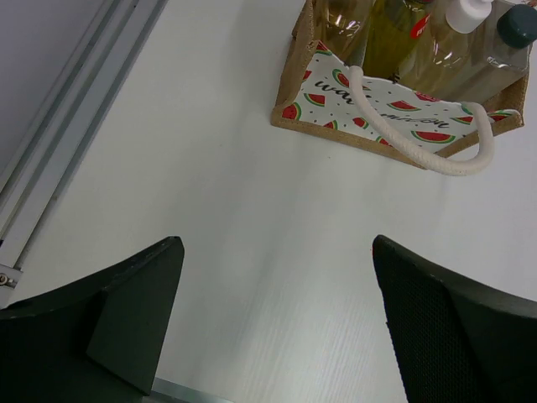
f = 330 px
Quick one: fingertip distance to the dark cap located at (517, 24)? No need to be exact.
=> 29 cm.
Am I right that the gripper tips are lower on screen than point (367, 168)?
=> Yes.
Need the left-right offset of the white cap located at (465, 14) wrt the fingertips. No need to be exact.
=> Right 16 cm.
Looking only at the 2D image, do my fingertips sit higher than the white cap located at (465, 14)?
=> No.
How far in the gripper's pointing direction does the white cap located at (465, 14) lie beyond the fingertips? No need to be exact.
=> 21 cm.
